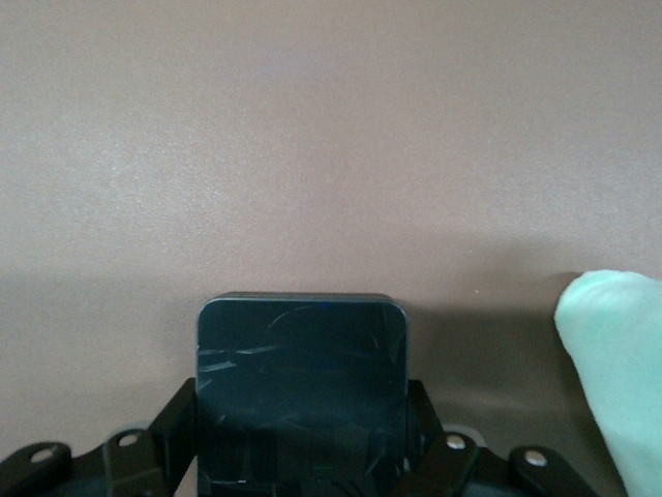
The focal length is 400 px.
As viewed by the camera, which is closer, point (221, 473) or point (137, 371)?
point (221, 473)

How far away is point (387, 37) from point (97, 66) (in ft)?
0.389

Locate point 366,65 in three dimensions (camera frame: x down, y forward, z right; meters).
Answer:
(-0.076, 0.164, 0.014)

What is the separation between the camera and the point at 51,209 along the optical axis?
15.9 cm

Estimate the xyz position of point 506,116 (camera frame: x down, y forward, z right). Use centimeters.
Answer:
(-5.5, 16.4, 7.1)

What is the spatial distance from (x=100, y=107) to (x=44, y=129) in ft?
0.079

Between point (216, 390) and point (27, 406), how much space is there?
0.280 ft

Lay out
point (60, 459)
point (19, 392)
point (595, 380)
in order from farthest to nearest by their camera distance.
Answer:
point (19, 392), point (595, 380), point (60, 459)

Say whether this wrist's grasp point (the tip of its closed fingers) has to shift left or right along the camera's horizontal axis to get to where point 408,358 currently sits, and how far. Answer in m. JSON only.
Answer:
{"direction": "right", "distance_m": 0.036}

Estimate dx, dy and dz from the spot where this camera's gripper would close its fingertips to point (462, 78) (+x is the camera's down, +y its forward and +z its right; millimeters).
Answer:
(-131, 1, 64)

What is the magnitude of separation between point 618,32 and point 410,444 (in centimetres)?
18.5

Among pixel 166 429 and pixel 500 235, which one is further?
pixel 500 235

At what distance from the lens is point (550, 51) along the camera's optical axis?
166 mm

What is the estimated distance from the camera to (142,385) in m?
0.158

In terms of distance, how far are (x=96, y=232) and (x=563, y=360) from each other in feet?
0.644

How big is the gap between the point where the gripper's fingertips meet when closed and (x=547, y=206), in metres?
0.126

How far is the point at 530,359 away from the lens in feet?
0.533

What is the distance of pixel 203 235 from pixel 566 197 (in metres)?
0.149

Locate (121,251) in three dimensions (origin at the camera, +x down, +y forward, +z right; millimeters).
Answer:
(0, 159, -85)

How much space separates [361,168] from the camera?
16.2 centimetres

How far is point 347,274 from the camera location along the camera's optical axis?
0.161 metres

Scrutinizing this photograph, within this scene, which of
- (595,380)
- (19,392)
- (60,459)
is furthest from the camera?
(19,392)

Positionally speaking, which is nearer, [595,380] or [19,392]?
[595,380]

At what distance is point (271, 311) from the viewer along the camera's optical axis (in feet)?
0.446

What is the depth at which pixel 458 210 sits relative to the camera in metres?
0.163

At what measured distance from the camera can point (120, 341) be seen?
15.8 cm

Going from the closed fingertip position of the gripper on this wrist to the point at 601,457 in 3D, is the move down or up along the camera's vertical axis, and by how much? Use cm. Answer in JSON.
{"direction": "down", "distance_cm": 2.5}
